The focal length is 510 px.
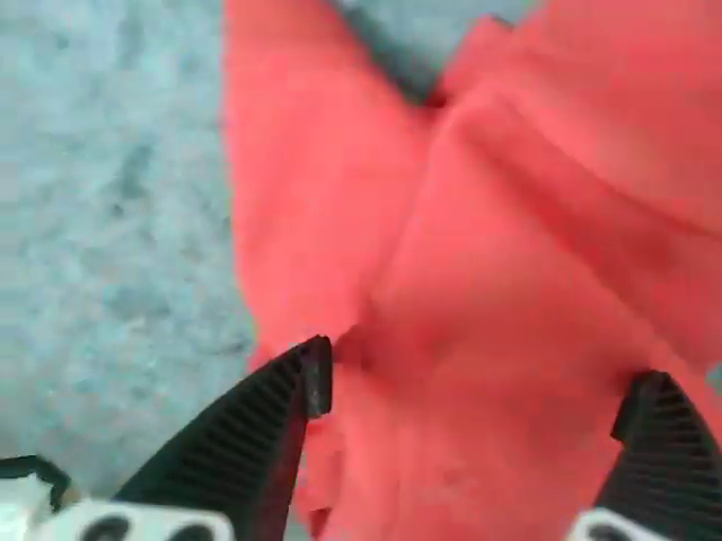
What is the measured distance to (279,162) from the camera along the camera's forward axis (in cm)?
15.0

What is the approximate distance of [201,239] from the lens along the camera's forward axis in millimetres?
163

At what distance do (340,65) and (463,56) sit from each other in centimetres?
3.3

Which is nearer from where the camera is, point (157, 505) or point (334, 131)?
point (157, 505)

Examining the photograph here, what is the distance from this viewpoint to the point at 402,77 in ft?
0.46

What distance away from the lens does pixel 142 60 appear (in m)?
0.14

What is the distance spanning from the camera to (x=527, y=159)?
13.5cm

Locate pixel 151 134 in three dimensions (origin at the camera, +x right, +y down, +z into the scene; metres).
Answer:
(-0.064, -0.040, 0.149)

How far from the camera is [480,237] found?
0.14 m

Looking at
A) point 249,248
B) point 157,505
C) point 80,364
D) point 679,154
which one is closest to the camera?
point 157,505

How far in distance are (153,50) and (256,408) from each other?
4.00 inches

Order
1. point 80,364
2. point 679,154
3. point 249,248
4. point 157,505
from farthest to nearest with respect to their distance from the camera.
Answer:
point 80,364
point 249,248
point 679,154
point 157,505

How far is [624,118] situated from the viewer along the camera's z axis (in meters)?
0.13

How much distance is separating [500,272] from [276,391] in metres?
0.07

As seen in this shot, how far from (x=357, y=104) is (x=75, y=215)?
0.10m

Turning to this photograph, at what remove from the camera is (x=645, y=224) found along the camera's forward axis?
0.14 metres

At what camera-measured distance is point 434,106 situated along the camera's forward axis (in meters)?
0.14

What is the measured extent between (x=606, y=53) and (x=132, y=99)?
0.426ft

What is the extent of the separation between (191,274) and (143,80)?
0.06m

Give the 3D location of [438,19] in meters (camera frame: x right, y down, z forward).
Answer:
(0.017, -0.065, 0.132)

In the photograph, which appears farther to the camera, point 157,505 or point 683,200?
point 683,200

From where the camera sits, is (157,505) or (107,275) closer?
(157,505)

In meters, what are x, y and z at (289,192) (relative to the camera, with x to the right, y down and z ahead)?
(-0.024, -0.023, 0.148)
